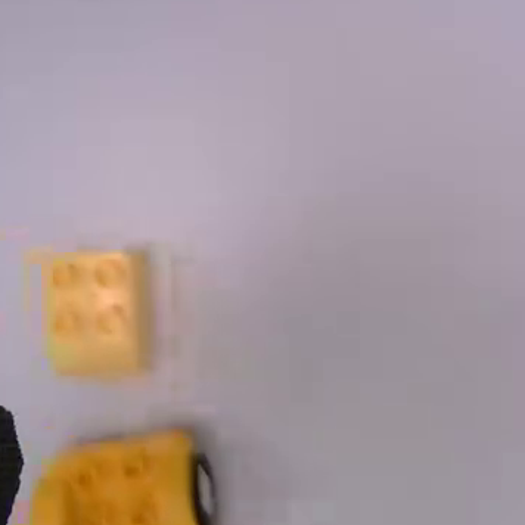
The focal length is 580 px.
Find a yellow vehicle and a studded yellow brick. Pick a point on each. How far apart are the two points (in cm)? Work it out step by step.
Yellow vehicle: pixel (124, 509), depth ≈ 18.0 cm
Studded yellow brick: pixel (99, 313), depth ≈ 18.3 cm
Gap in the image plane ≈ 6.2 cm
Depth gap = 18.3 - 18.0 = 0.3 cm
Distance = sqrt(gap in the image plane^2 + depth gap^2) = sqrt(6.2^2 + 0.3^2) = 6.2 cm
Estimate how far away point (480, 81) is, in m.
0.199
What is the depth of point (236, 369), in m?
0.202
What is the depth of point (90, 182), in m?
0.203
